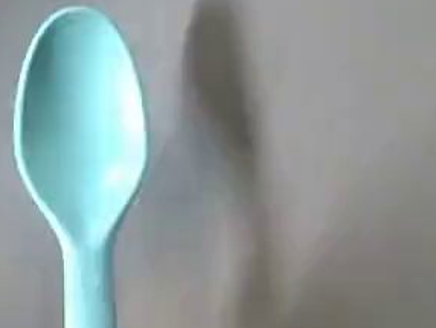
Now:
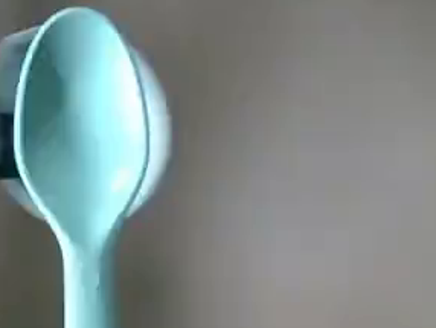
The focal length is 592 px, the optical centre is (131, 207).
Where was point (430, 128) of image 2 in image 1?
[366, 115]
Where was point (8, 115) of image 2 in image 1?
moved
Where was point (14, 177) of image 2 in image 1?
moved
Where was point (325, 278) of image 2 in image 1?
out of view
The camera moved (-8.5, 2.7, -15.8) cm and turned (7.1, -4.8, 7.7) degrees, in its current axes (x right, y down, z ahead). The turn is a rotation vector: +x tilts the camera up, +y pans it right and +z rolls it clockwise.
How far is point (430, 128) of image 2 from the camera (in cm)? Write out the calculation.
In image 1: (366, 115)
Lens distortion: small
Without the rotation = (366, 115) rotated by (-7.1, 4.8, -7.7) degrees = (411, 152)
Disparity in y = 152 - 128 = 24 px
Pixels from centre = 152 - 207 = -55 px
Depth = (focal length × move down - pixels from centre × move ahead) / disparity = (592 × 2.7 - (-55) × (-15.8)) / 24 = (1598.4 - 869) / 24 = 729.4 / 24 = 30.4 cm
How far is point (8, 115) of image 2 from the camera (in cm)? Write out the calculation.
In image 1: it moved, so can't triangulate
Depth ≈ 20.7 cm
